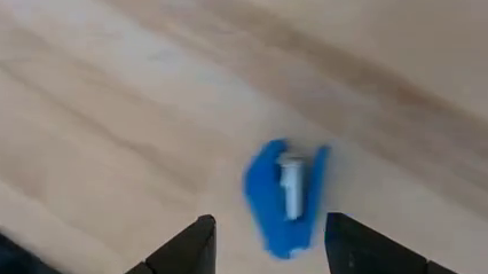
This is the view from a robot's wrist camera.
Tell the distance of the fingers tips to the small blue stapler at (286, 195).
17 millimeters from the fingertips.
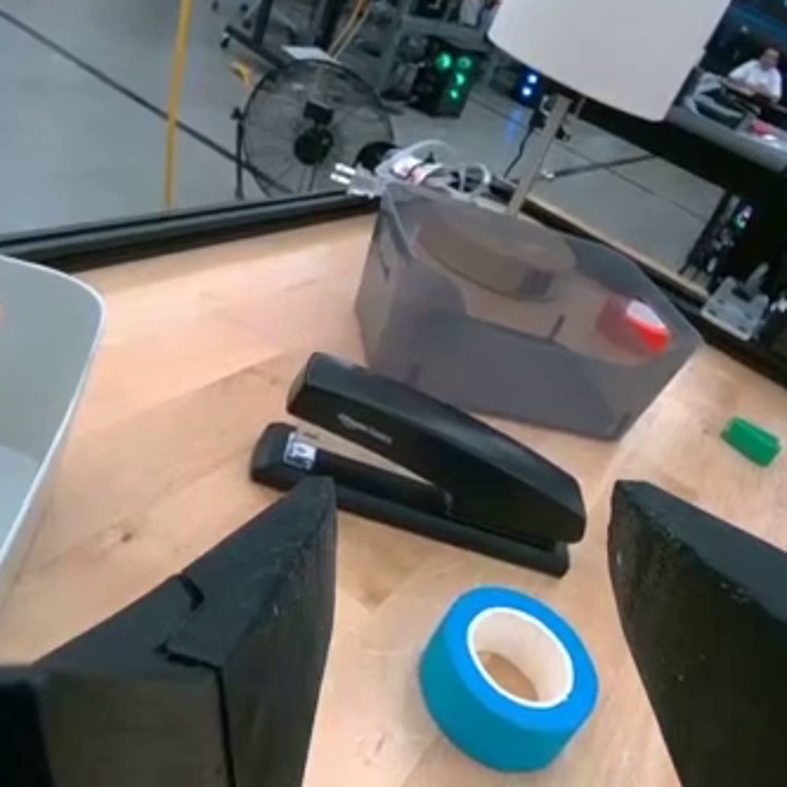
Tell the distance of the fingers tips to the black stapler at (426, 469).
229 millimeters from the fingertips.
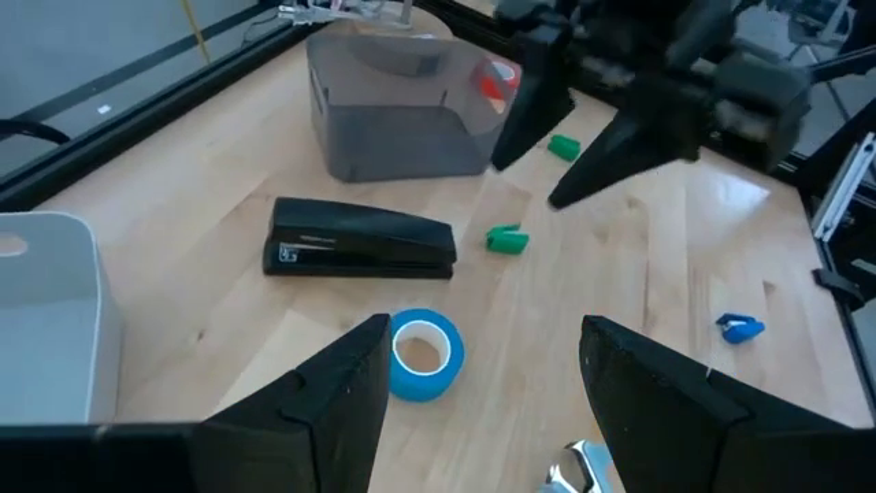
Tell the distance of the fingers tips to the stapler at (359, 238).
239 millimeters from the fingertips.
